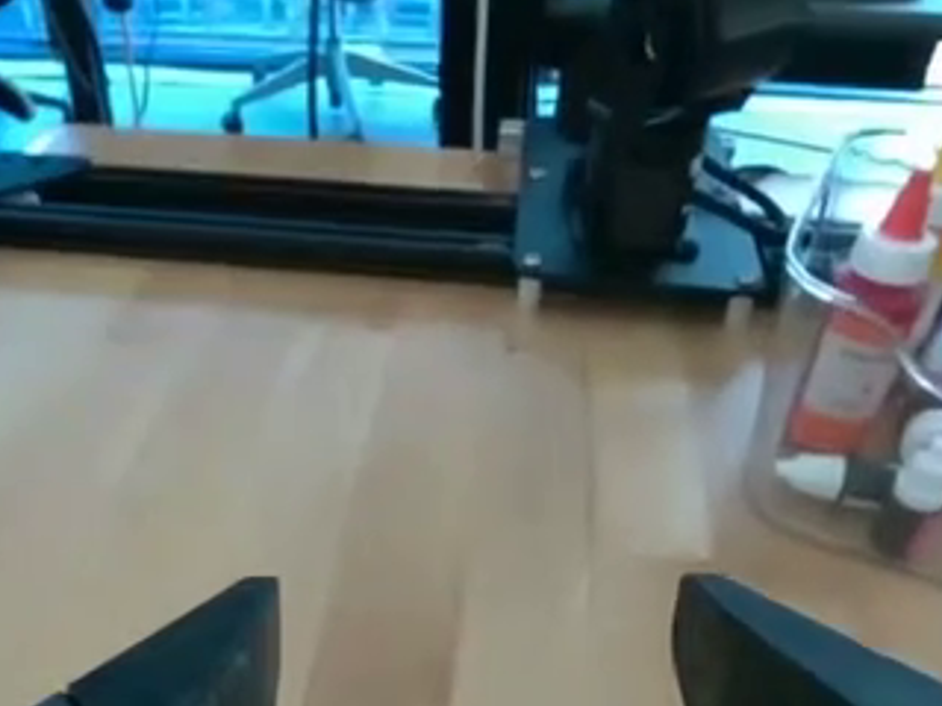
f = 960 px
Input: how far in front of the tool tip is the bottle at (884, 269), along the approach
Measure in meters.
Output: Approx. 0.257 meters
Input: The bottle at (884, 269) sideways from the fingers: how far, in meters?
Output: Right 0.167 meters
